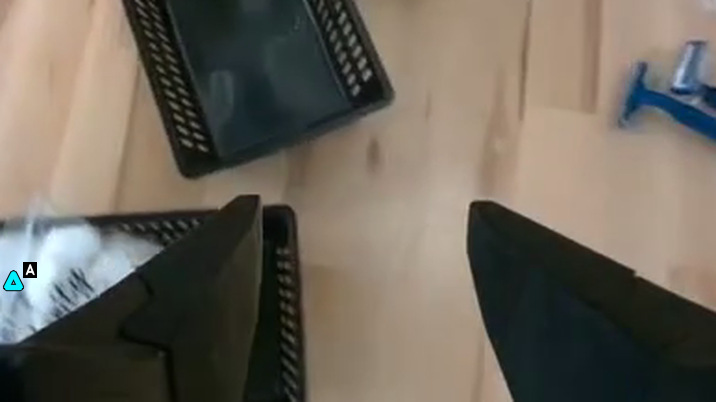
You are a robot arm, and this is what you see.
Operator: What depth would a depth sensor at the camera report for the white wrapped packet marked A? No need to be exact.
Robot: 26 cm
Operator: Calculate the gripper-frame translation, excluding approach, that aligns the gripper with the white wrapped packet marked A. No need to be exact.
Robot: 14 cm to the left, then 10 cm down
